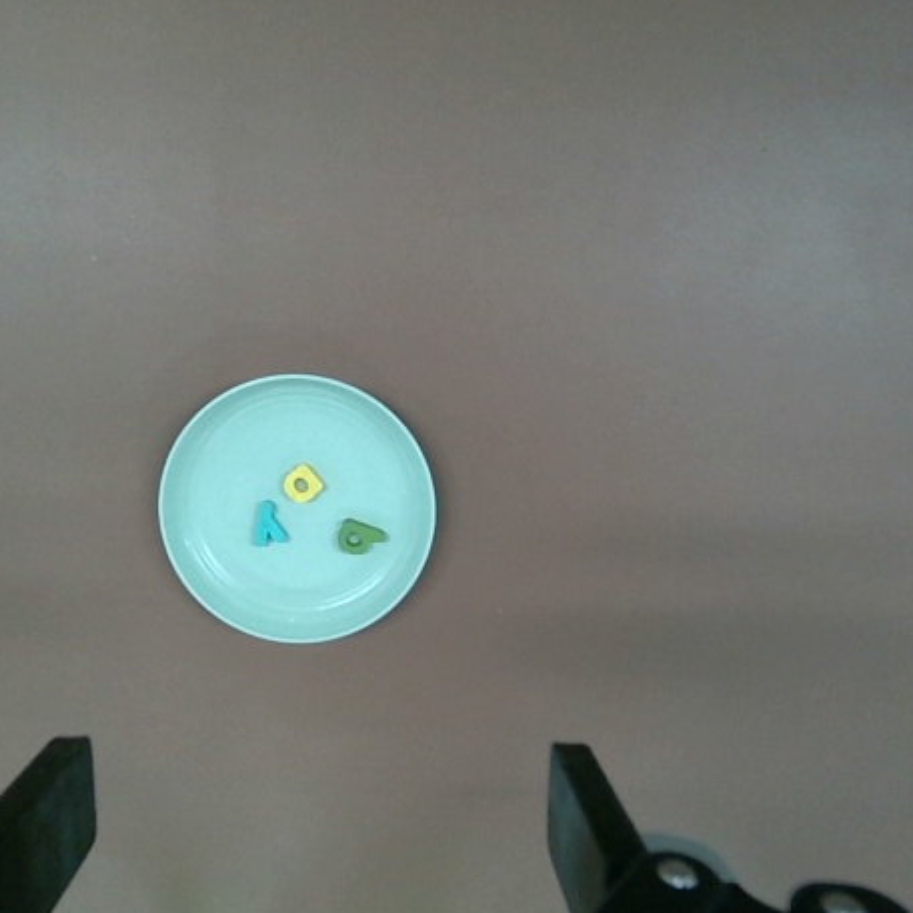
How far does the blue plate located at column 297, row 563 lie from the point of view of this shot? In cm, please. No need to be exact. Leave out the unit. 58
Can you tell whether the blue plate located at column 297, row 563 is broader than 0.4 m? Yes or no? No
